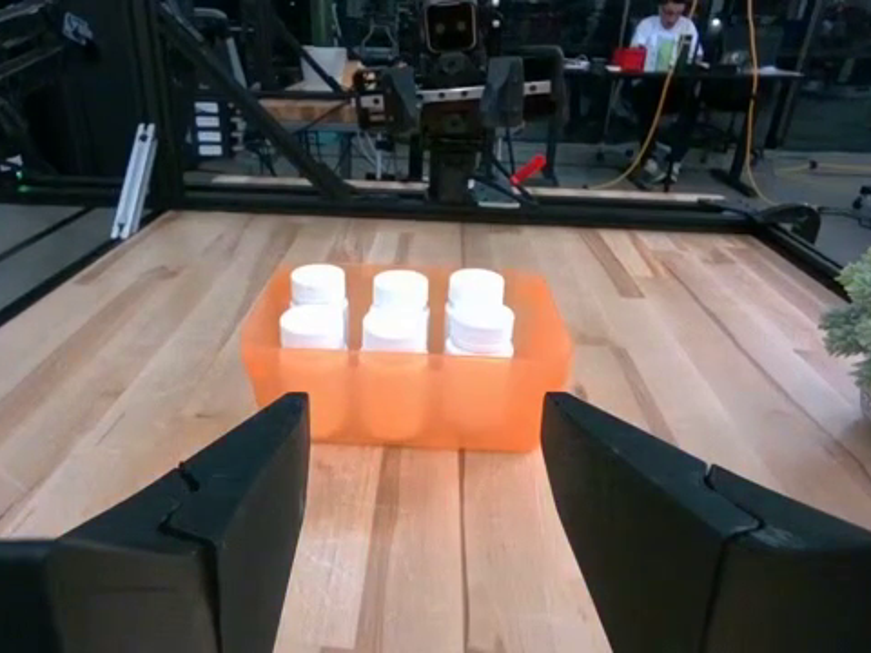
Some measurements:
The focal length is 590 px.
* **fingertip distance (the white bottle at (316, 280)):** 9.7 inches
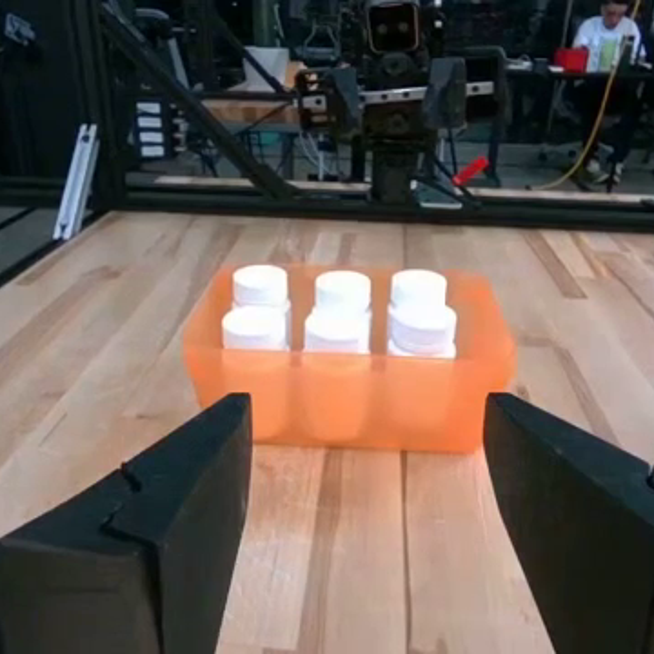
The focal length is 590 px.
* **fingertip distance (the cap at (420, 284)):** 10.0 inches
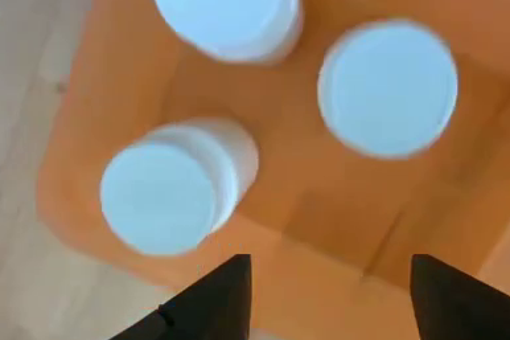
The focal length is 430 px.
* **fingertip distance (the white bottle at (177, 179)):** 2.2 inches
